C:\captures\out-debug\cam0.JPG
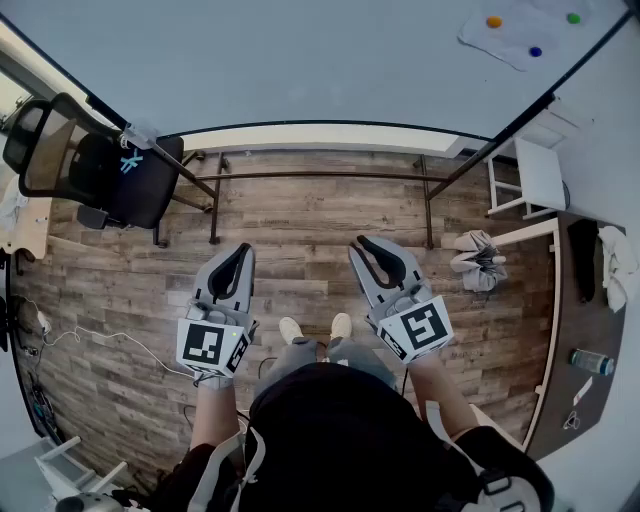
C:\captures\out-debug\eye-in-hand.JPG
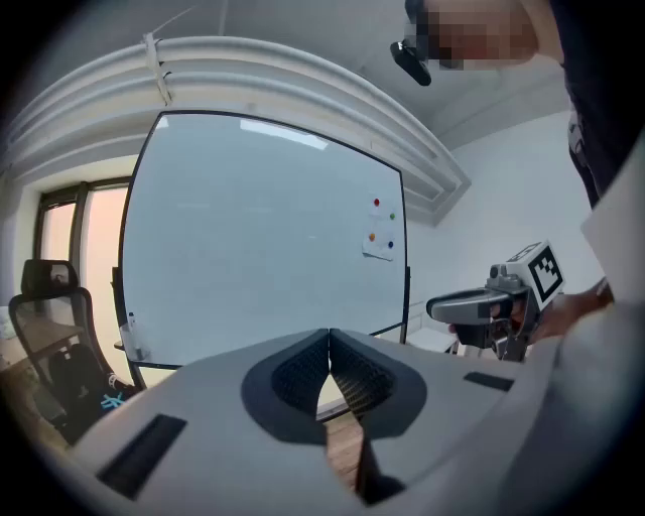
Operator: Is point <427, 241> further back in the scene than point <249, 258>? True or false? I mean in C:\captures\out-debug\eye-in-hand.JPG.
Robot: True.
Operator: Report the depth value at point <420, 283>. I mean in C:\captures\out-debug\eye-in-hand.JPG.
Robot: Roughly 1.425 m.
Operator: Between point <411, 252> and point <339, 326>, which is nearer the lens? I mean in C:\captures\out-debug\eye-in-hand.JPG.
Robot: Point <339, 326>.
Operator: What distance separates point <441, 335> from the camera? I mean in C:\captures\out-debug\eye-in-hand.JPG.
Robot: Roughly 1.183 m.
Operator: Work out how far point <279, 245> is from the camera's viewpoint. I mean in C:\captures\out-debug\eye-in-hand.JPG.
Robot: Roughly 0.472 m.
